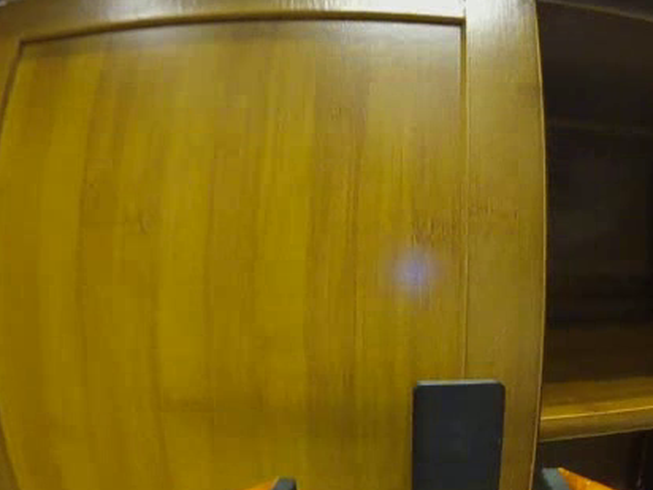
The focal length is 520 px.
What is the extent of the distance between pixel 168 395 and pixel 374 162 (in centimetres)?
13.5

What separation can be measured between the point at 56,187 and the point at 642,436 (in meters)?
0.632

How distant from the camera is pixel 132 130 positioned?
0.193 meters

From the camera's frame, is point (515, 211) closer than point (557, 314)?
Yes

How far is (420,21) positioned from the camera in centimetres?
18.7

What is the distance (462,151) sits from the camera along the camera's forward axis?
0.187 metres

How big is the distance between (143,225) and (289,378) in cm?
8.9

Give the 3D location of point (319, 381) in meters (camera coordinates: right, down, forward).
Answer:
(-0.004, 0.060, 0.191)

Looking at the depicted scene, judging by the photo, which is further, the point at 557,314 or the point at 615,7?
the point at 557,314

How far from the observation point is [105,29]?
0.193m

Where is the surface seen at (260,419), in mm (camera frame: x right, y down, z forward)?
(-28, 79, 193)

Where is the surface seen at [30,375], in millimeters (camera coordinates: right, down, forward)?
(-139, 65, 198)

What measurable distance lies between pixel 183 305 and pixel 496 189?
13.3 centimetres

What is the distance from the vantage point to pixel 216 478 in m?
0.193

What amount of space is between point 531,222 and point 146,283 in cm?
15.5

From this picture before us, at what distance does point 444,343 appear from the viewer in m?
0.188

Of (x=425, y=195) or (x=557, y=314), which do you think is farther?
(x=557, y=314)

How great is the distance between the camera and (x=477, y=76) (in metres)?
0.186

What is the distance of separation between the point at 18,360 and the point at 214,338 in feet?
0.335

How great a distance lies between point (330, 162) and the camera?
0.624 feet

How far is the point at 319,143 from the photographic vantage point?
190 mm
